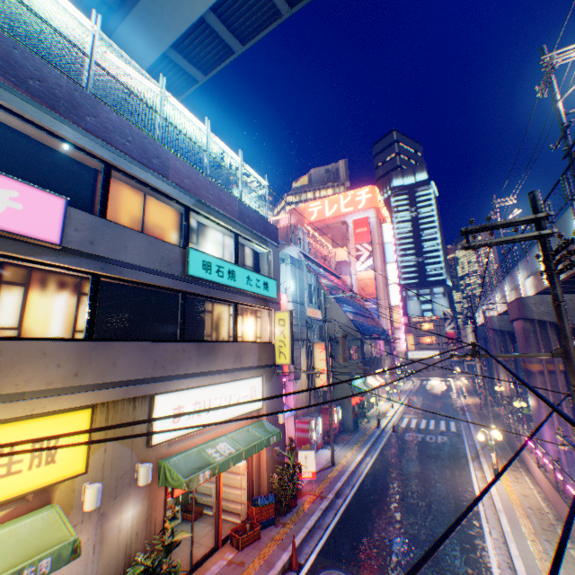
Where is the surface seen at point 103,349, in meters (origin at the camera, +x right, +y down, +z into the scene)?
(-4.32, 1.45, 6.77)

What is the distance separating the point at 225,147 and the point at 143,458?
11.4 meters

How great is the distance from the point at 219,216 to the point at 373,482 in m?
14.7

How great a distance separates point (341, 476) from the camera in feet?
48.2

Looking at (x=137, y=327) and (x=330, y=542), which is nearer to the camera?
(x=137, y=327)

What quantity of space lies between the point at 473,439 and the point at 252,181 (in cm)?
7490

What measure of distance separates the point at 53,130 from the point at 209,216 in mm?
5008

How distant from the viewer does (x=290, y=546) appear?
9586mm

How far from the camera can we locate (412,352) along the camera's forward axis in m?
63.6

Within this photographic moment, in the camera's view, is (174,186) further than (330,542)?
No

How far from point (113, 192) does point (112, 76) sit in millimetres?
3160

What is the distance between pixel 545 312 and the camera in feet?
57.2

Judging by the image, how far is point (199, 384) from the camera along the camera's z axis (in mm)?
9242

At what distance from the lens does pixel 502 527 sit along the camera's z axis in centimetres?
1023

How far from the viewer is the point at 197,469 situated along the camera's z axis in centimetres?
816

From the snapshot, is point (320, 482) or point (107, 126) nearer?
point (107, 126)

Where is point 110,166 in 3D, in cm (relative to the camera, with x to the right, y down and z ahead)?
(-468, -320, 761)

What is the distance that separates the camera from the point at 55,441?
5828mm

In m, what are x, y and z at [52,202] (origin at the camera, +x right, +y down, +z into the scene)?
(-4.96, -1.79, 6.07)

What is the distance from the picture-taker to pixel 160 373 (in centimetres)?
802

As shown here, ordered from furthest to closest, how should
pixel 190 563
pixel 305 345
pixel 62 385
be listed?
pixel 305 345
pixel 190 563
pixel 62 385

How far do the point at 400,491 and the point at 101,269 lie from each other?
15.4m

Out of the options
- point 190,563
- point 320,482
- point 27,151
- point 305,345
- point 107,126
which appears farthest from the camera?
point 305,345
